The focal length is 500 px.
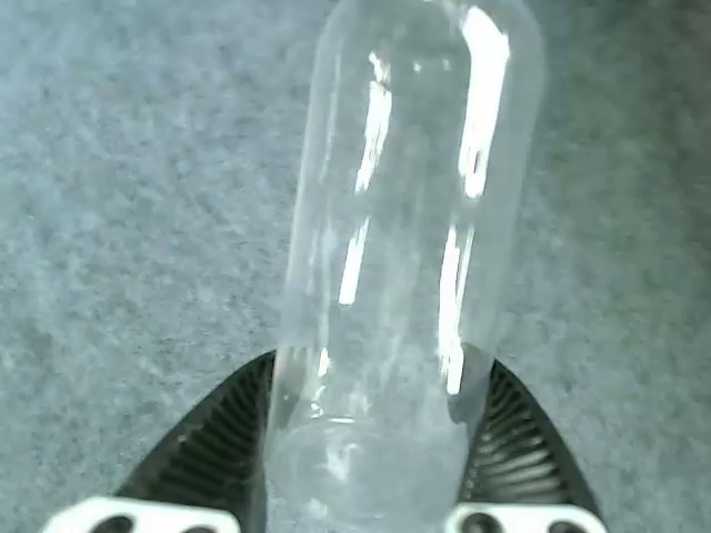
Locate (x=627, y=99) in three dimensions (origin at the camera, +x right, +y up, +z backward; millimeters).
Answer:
(115, 75, -224)

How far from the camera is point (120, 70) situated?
0.594 feet

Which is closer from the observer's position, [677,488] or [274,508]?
[274,508]

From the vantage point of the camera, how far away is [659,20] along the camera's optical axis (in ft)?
0.737

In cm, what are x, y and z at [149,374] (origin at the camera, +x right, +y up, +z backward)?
(-8.3, -4.1, -19.0)

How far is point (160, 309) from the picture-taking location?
0.189m

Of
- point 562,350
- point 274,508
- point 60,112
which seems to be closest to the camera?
point 60,112

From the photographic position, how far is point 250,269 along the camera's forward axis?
0.195 metres

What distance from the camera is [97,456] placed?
188 millimetres

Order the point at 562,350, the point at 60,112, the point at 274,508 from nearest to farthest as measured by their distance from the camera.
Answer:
the point at 60,112 → the point at 274,508 → the point at 562,350

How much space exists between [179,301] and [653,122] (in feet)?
0.719

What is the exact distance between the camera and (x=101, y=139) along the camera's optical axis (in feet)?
0.595

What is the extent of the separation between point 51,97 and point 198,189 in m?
0.058

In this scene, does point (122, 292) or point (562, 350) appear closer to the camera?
point (122, 292)

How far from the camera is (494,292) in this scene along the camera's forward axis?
20.9 centimetres

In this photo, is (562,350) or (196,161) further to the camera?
(562,350)

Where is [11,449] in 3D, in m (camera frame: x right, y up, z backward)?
(-0.130, -0.066, -0.181)

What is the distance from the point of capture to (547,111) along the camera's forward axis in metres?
0.217

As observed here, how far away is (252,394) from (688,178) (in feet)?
0.752

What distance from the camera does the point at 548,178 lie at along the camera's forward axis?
219 millimetres

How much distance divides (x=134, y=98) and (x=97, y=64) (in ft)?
0.054

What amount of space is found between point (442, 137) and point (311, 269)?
6.4 cm

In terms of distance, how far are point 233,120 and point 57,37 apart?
0.215 feet
